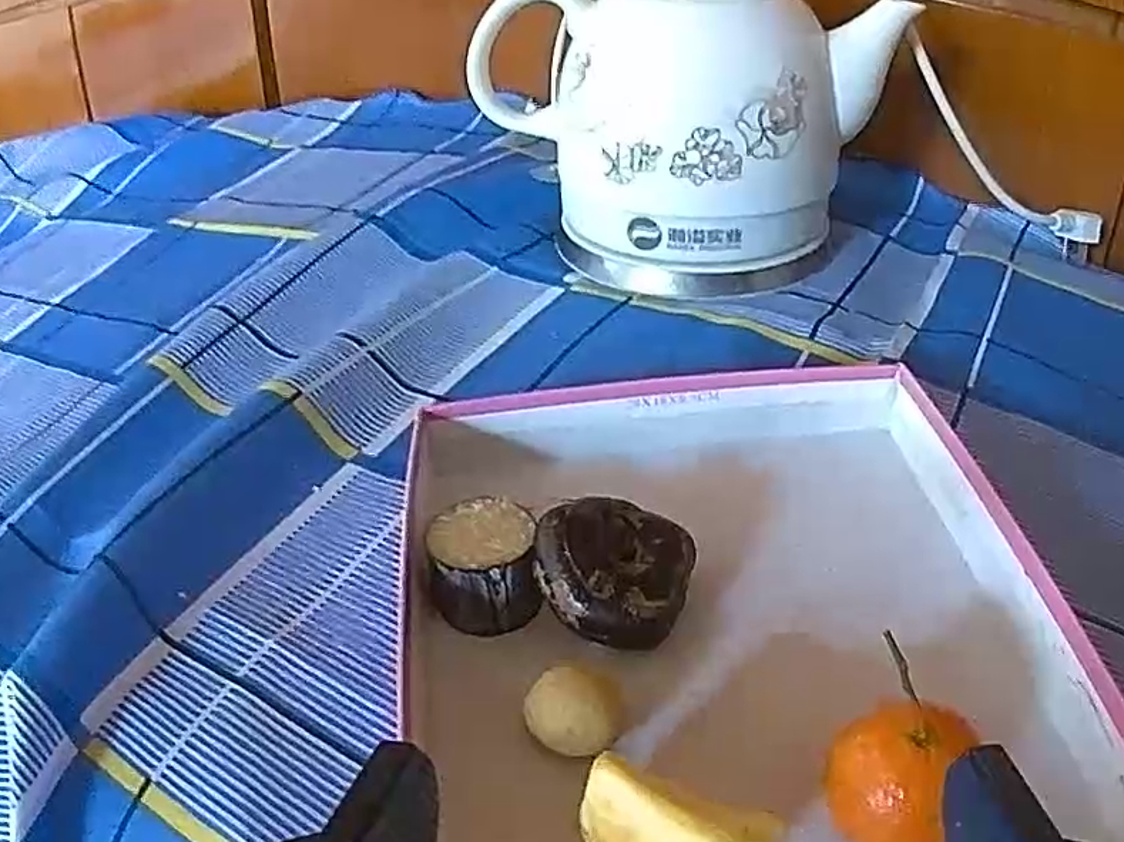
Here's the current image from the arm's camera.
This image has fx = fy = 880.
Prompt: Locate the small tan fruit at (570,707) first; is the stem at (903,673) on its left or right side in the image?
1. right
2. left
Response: 1.

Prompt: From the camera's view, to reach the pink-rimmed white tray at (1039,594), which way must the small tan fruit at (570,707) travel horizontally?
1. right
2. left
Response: 1.

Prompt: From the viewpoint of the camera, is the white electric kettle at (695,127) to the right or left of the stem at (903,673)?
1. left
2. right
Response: 1.

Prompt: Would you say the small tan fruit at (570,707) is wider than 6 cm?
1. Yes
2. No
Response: 2.

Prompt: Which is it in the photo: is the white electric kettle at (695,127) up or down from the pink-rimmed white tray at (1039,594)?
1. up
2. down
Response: 1.

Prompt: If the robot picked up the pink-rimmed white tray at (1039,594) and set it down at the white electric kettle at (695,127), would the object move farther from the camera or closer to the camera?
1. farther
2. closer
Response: 1.

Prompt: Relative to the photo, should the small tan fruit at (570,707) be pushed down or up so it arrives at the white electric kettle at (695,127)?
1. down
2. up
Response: 2.

